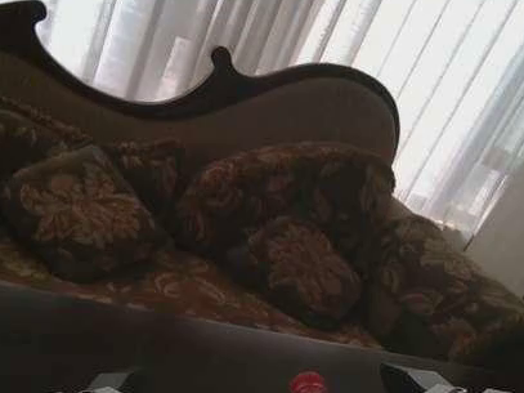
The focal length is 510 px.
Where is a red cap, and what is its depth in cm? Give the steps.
Pixel: (307, 383)
Opposite edges: (289, 385), (324, 382)
Size in pixels = sqrt((324 - 289)^2 + (385 - 382)^2) = 35 px
Physical size ≈ 3.1 cm
Distance = focal length * physical size / size in pixels = 510 * 3.1 / 35 = 45.2 cm
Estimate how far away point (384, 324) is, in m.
1.571
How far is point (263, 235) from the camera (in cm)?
152.3
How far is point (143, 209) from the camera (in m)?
1.345
